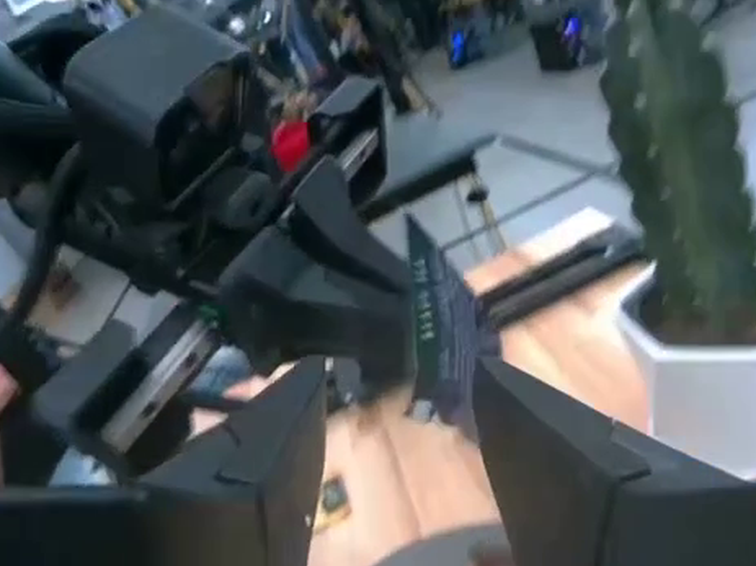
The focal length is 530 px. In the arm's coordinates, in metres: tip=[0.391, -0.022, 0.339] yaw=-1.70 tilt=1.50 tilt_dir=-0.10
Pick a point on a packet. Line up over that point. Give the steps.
Packet: pixel (433, 338)
Going straight down, the gripper lands: below the picture
Error right in the picture ≈ 0.007 m
Error up in the picture ≈ 0.033 m
Picture right, in the arm's axes = (cos(yaw), sin(yaw)) = (cos(-1.70), sin(-1.70)) = (-0.129, -0.992)
Picture up, in the arm's axes = (-sin(yaw), cos(yaw)) = (0.992, -0.129)
Move = error right · picture right + error up · picture up = 0.007 · (-0.129, -0.992) + 0.033 · (0.992, -0.129) = (0.032, -0.011) m
Target = tip + move = (0.391, -0.022) + (0.032, -0.011) = (0.423, -0.033) m
Distance to move = √(0.032² + (-0.011)²) = 0.034 m
Lined up already (within 0.02 m)? 0.034 ≥ 0.02, so no
